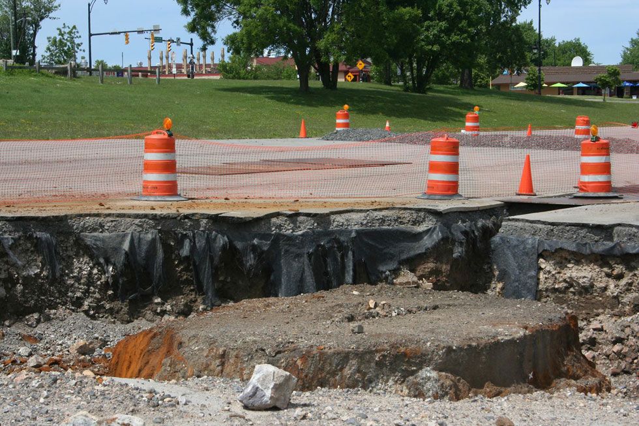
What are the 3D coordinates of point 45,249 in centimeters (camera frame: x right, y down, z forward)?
(-281, 37, 798)

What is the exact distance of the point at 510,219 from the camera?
8.65 m

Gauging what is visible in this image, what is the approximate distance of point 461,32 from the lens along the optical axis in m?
51.1

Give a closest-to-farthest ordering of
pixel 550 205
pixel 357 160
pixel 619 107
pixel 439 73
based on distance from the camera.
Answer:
pixel 550 205
pixel 357 160
pixel 619 107
pixel 439 73

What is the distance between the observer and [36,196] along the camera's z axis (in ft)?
35.5

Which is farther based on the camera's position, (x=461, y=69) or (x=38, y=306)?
(x=461, y=69)

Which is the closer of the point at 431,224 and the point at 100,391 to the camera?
the point at 100,391

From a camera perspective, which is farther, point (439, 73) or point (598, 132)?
point (439, 73)

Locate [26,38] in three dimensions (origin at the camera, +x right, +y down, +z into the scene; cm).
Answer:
(-2994, -1785, 7950)

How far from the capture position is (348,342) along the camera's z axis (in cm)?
614

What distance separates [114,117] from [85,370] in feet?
79.2

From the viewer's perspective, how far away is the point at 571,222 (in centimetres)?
830

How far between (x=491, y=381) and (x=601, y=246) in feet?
8.48

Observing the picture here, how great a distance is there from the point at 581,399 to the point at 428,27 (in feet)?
153

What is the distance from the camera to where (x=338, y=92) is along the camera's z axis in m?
44.0

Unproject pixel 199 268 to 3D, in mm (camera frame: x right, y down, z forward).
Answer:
(-1269, 585, 8211)

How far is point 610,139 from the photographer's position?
2234 centimetres

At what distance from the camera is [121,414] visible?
16.1 ft

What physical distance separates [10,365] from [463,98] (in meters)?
47.4

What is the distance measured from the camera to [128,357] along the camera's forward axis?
7.03m

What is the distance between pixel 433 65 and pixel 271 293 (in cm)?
4777

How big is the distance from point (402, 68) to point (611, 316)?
5224 cm

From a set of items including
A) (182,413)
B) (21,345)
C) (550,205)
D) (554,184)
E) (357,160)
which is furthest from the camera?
(357,160)
